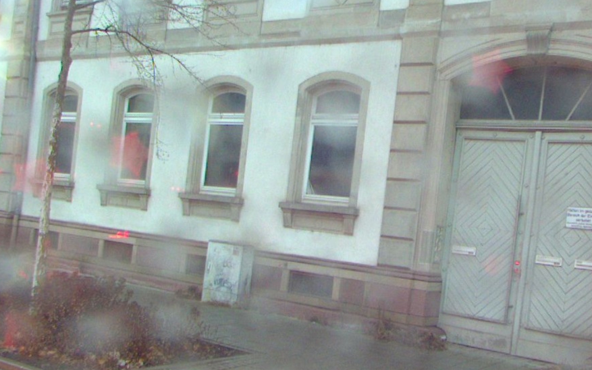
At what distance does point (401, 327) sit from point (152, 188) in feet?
19.9

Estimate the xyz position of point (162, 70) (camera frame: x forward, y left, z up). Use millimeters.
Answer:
(13622, 2599, 2136)

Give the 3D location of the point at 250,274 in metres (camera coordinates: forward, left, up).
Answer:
(11.38, 0.77, -1.48)

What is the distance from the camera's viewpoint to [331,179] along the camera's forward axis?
11.0 meters

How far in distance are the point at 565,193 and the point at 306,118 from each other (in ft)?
14.6

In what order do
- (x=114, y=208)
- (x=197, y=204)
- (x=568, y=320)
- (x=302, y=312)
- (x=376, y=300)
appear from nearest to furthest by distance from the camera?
(x=568, y=320) → (x=376, y=300) → (x=302, y=312) → (x=197, y=204) → (x=114, y=208)

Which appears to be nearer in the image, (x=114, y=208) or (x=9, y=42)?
(x=114, y=208)

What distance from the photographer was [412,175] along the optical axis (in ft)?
32.5

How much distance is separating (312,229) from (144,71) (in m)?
5.20

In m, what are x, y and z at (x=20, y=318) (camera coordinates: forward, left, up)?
(7.55, 3.04, -1.43)

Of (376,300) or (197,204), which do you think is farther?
(197,204)

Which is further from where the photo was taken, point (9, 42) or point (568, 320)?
point (9, 42)

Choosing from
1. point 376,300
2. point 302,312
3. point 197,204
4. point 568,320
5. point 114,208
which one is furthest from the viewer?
point 114,208

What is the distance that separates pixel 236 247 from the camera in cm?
1136

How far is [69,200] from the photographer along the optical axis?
1487 centimetres

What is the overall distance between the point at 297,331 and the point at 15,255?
28.7 ft

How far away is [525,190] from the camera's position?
30.9 feet

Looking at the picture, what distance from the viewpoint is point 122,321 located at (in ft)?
25.0

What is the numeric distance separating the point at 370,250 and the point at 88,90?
779 cm

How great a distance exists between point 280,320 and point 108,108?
21.0 ft

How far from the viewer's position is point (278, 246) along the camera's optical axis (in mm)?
11356

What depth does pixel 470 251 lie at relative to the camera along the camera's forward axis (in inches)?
384

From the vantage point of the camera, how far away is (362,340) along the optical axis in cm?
959
